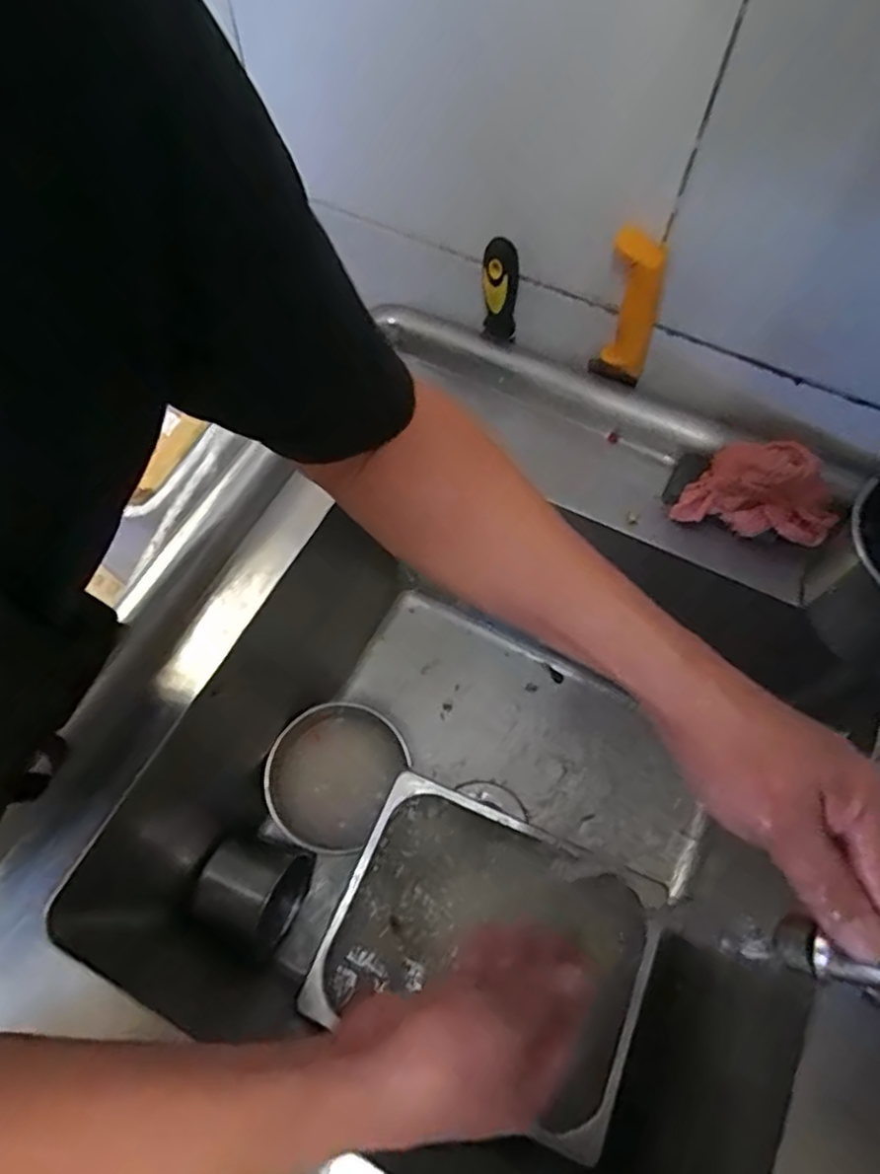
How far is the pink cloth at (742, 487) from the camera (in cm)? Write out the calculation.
Opposite edges: (679, 494), (839, 518)
Physical size ≈ 14.3 cm
Apparent size = sqrt((839 - 679)^2 + (518 - 494)^2) = 162 px
Focal length ≈ 660 px
Distance = focal length * physical size / apparent size = 660 * 14.3 / 162 = 58.3 cm
